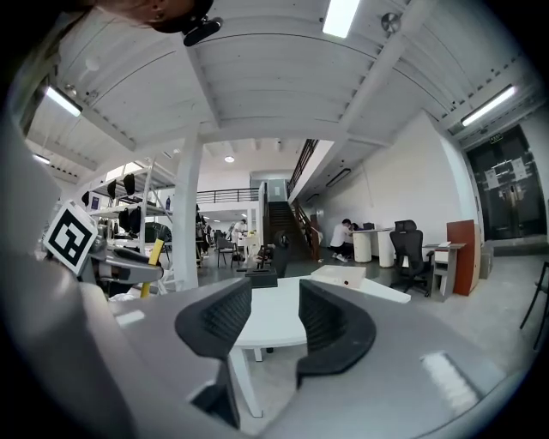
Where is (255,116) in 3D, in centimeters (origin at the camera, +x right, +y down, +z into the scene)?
(-35.3, -153.6, 167.8)

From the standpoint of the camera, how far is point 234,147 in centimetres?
673.6

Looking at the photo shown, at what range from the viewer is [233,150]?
22.835 ft

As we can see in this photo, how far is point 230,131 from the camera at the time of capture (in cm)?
167.0

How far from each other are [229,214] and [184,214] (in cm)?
516.3

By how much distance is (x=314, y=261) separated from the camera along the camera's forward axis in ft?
10.917

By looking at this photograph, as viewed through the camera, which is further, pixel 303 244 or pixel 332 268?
pixel 303 244

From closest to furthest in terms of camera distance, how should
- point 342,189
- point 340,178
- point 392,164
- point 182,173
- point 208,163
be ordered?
point 182,173 < point 392,164 < point 340,178 < point 342,189 < point 208,163

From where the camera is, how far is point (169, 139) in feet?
5.093

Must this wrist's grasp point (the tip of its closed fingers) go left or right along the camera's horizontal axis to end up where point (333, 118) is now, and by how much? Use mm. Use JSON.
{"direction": "right", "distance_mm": 911}

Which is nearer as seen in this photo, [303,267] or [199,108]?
[199,108]

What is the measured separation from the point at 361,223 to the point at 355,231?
0.714 metres

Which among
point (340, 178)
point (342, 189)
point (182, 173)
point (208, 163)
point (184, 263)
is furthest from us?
point (208, 163)

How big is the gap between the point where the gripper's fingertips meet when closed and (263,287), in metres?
0.757

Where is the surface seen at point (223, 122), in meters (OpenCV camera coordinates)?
(-0.847, -1.454, 1.652)

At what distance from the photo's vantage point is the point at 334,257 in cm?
339.4

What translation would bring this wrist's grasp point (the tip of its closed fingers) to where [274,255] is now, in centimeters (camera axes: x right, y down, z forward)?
(-4.2, 42.5, 139.1)

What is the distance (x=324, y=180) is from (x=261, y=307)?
4.302 meters

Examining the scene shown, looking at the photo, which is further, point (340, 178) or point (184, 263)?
point (340, 178)

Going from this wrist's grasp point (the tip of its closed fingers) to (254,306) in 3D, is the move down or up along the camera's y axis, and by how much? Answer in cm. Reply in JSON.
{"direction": "down", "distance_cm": 38.3}

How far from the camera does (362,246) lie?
102.69 inches

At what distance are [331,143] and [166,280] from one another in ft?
10.878

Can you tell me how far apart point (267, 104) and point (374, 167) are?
267.8cm

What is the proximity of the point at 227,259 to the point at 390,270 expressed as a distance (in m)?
4.166

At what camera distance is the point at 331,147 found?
2163 millimetres

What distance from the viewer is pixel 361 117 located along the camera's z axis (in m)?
1.615

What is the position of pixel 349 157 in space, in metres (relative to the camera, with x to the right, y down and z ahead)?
(1.781, -1.465, 2.821)
